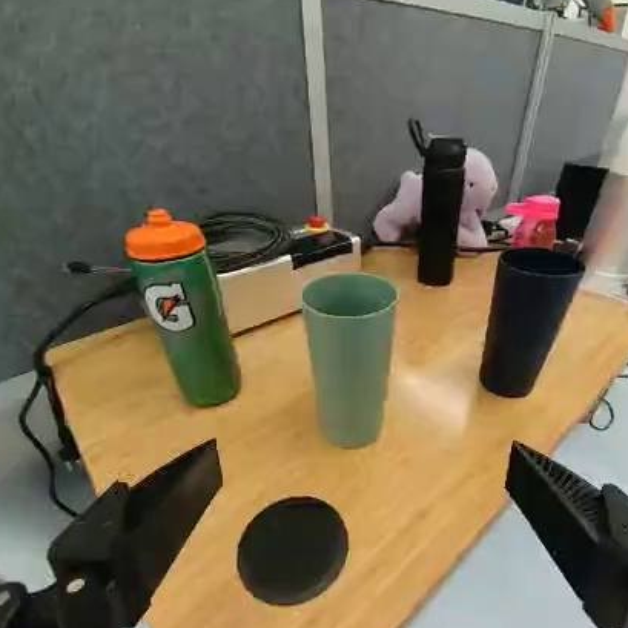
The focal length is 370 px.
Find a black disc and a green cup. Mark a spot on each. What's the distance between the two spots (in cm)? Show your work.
Black disc: at (290, 551), depth ≈ 30.3 cm
Green cup: at (350, 358), depth ≈ 31.8 cm
Difference across the image ≈ 16.7 cm
Depth difference = 31.8 - 30.3 = 1.5 cm
Total distance = √(difference across the image² + depth difference²) = √(16.7² + 1.5²) = 16.8 cm
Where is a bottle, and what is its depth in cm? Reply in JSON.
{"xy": [186, 329], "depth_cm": 37.6}
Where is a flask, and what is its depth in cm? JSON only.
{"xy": [441, 215], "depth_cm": 64.8}
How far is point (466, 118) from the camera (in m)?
0.987
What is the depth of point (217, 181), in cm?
62.8
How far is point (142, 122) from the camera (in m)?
0.526
